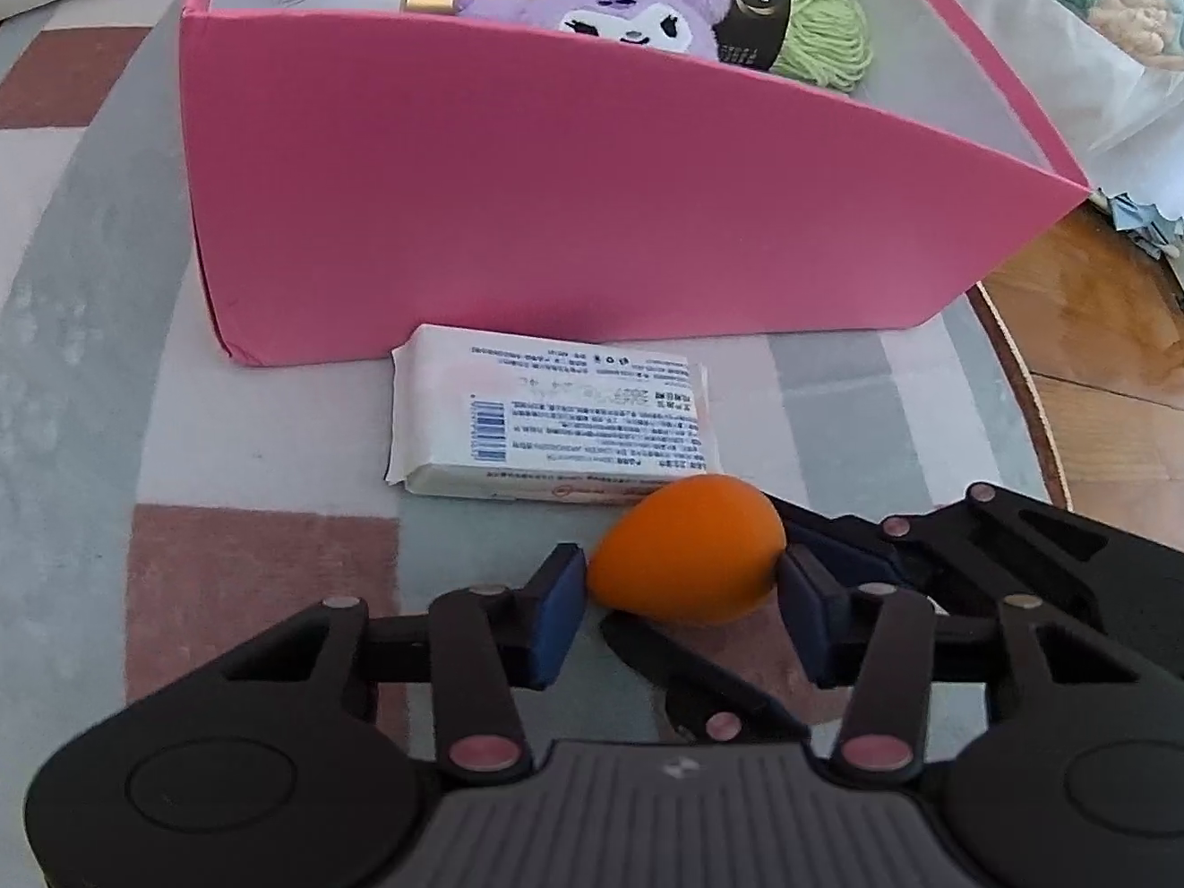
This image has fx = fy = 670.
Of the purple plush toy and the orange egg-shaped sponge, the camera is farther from the purple plush toy.
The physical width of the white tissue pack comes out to 43 mm.
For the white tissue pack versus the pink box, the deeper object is the white tissue pack.
